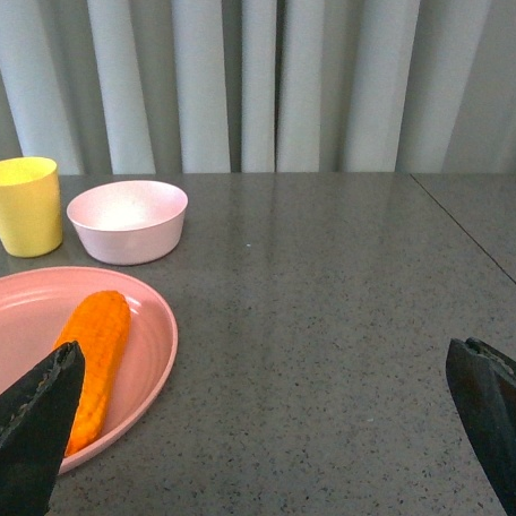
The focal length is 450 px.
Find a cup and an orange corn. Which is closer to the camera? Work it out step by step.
Cup: at (17, 187), depth ≈ 40.3 cm
Orange corn: at (97, 324), depth ≈ 30.4 cm
Comparison: 30.4 < 40.3
Answer: orange corn
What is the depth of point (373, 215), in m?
0.533
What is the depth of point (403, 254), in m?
0.454
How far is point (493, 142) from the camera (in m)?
0.666
